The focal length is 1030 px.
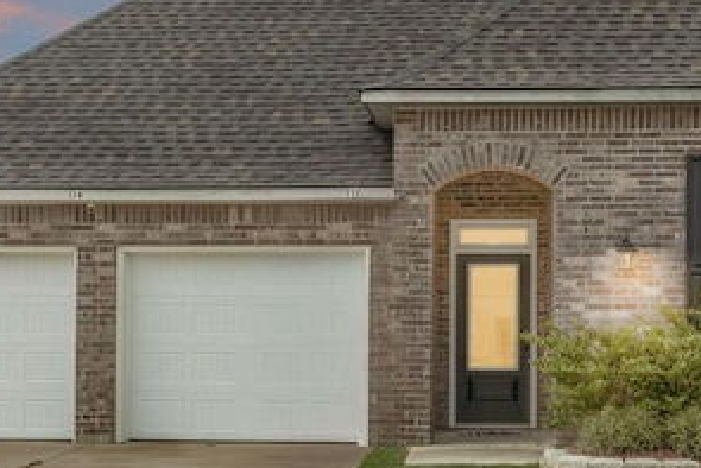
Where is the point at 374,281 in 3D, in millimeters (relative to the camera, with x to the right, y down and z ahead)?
(296, 587, 12620)

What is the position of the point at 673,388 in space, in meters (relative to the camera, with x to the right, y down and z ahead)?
(3.24, 1.54, 10.03)

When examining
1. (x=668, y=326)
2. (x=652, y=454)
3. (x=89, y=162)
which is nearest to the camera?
(x=652, y=454)

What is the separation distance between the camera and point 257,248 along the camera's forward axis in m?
12.9

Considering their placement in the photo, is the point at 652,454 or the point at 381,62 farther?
the point at 381,62

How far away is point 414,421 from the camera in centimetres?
1209

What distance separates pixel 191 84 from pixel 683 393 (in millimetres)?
8066

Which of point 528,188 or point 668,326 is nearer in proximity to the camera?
point 668,326

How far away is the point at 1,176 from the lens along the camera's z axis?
13.3 meters

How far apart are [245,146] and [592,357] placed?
5414mm

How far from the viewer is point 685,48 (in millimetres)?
12049

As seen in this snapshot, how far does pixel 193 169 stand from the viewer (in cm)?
1312

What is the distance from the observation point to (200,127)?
545 inches

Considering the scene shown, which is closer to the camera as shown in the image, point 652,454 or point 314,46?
point 652,454

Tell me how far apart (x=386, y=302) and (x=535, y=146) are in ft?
8.54

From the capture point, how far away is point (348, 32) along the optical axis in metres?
15.3

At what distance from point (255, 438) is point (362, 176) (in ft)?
11.5

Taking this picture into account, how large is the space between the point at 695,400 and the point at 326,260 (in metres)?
4.91

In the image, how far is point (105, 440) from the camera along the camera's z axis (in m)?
12.9

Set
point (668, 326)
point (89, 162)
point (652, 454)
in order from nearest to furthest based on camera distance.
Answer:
point (652, 454), point (668, 326), point (89, 162)

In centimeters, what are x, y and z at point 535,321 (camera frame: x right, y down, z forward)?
(245, 116, 1339)

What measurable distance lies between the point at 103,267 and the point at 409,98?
443cm

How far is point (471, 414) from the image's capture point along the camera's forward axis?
13591 millimetres
